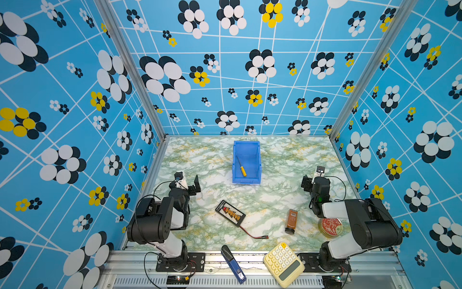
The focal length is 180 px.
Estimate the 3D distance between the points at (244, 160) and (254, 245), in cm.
47.5
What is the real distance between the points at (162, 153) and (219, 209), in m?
0.558
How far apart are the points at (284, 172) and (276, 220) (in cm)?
28.9
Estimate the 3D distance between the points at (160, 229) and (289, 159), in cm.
84.8
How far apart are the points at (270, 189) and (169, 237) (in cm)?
57.6
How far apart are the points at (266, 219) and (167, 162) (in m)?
0.670
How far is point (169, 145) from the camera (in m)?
1.178
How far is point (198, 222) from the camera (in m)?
0.864
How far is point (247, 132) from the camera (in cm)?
124.8
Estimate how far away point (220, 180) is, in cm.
101.2
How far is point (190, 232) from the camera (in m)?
0.837
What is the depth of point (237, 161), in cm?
108.5
